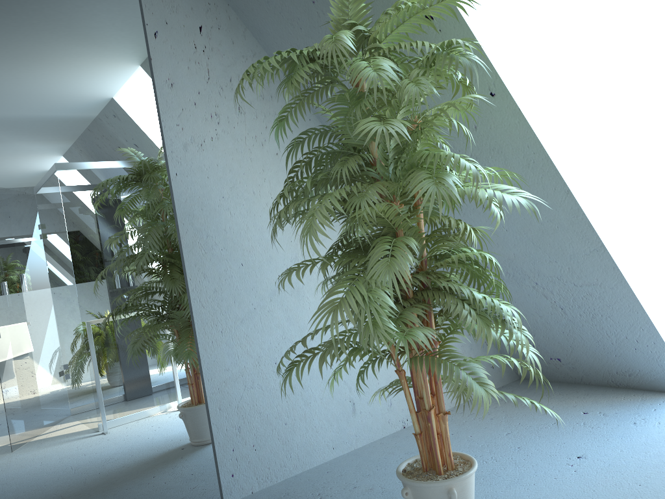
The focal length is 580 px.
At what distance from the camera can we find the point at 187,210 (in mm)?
2687

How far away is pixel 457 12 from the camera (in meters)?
2.25

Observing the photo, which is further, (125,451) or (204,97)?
(204,97)

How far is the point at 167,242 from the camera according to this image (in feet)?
8.64

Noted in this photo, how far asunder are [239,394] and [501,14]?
80.8 inches

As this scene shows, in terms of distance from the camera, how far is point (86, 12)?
8.30ft

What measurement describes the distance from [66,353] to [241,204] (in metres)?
1.04

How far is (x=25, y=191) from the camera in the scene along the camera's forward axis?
2315 mm

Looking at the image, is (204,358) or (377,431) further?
(377,431)

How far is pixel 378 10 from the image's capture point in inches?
96.4

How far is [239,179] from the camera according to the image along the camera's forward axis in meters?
2.87

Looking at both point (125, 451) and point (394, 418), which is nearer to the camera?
point (125, 451)

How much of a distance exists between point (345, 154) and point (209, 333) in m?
1.12

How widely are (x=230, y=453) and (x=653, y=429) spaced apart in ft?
6.48

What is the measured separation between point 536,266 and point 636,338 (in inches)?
25.1

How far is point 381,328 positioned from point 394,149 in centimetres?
65

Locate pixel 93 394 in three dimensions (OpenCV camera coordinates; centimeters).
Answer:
(-99, 60, 238)

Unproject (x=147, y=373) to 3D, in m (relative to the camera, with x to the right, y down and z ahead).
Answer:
(-0.81, 0.54, 2.52)

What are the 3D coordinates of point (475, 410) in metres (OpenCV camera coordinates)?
(0.85, 0.96, 3.41)

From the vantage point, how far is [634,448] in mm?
2514

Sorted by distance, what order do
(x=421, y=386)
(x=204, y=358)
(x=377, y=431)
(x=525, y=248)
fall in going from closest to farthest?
(x=421, y=386), (x=204, y=358), (x=525, y=248), (x=377, y=431)

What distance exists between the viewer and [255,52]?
9.83 ft

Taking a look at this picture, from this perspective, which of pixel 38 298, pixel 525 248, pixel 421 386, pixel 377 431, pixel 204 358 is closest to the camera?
pixel 421 386
